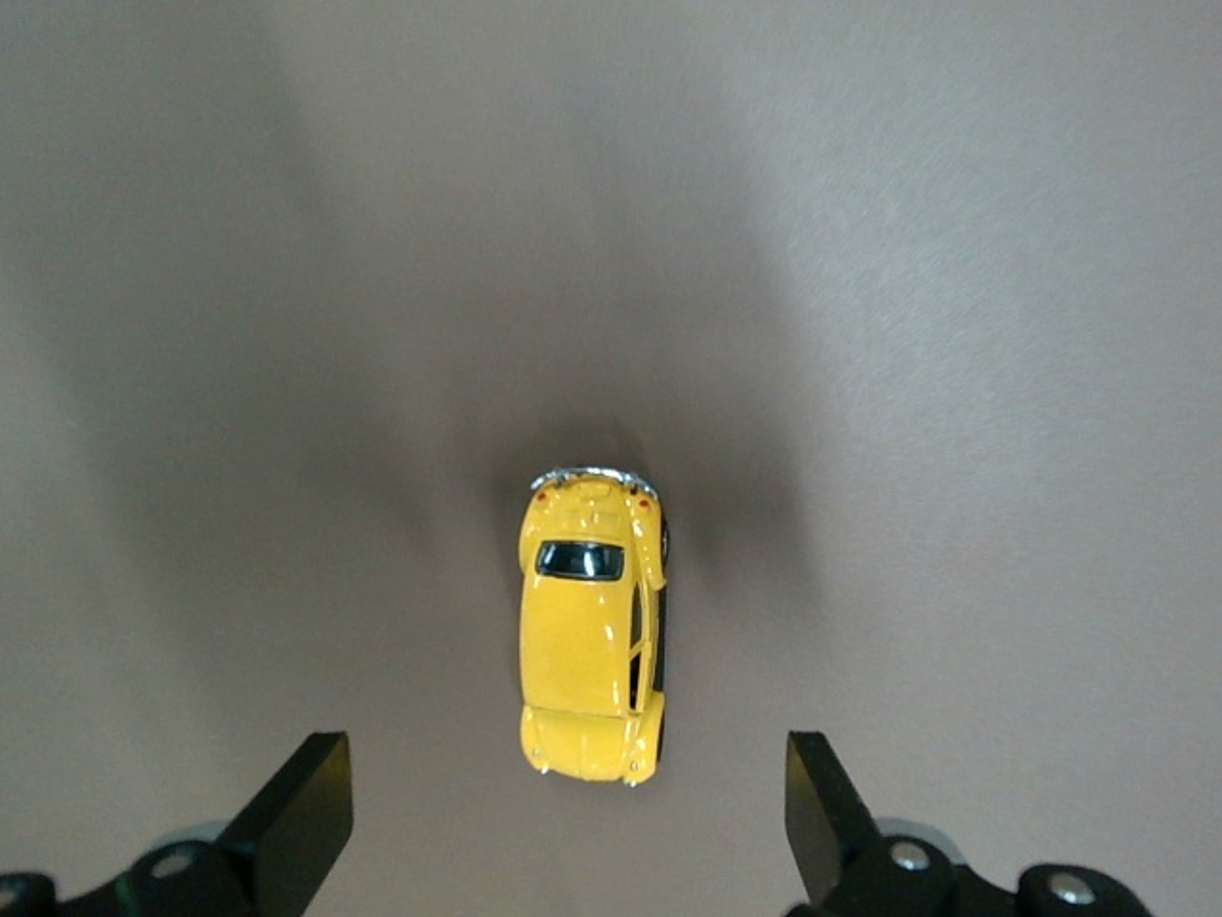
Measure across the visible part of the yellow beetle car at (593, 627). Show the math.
Actual size ≈ 10.3 cm
Edges: (593, 469), (593, 780)
Size in pixels = 780 - 469 = 311 px
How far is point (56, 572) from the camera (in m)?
0.29
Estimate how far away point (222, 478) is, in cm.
26.9
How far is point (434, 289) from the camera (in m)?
0.24
